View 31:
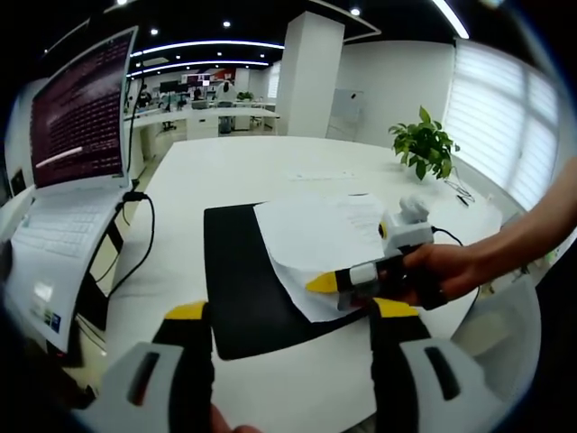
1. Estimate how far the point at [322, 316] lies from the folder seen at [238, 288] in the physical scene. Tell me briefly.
Best guess: 0.13 m.
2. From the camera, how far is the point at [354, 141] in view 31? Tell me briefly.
Depth: 3.20 m.
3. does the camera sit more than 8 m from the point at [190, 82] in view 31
no
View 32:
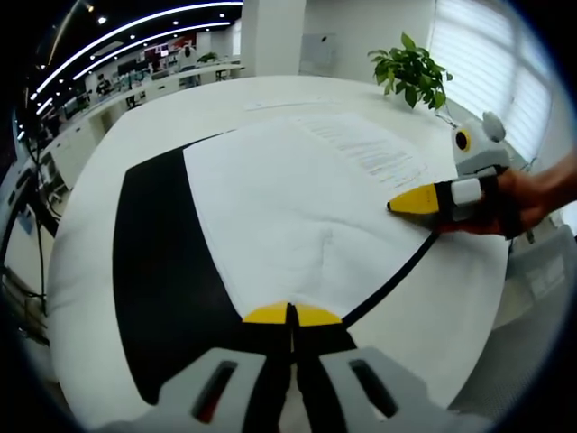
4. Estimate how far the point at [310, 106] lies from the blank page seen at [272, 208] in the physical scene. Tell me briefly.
It's about 0.38 m.
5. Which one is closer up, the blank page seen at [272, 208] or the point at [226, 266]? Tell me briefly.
Going with the point at [226, 266].
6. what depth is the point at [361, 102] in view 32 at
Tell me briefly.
Approximately 0.54 m.
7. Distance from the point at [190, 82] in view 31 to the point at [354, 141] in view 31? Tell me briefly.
Roughly 4.20 m in a straight line.
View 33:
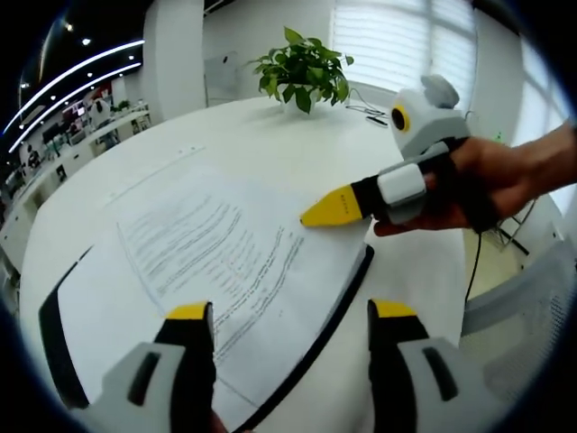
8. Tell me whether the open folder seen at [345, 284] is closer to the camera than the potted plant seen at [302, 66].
yes
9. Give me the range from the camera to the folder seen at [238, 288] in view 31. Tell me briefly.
0.26 m from the camera.
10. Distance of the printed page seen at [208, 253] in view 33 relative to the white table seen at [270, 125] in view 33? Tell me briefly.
Around 0.49 m, point to point.
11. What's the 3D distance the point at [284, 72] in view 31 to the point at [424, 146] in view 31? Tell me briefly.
About 2.74 m.
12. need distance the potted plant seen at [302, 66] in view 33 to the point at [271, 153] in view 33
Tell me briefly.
~0.43 m
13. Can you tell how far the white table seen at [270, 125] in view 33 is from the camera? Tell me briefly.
The white table seen at [270, 125] in view 33 sits about 0.55 m away.
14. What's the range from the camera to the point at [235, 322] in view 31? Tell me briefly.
Somewhere near 0.22 m.
